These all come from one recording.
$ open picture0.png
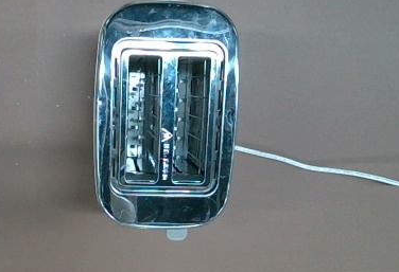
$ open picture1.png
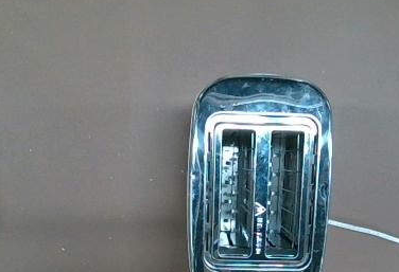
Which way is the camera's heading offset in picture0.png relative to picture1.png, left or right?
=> right
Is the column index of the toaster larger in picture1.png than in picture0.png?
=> yes
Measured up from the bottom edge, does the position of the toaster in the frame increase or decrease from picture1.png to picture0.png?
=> increase
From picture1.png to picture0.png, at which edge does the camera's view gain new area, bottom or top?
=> bottom
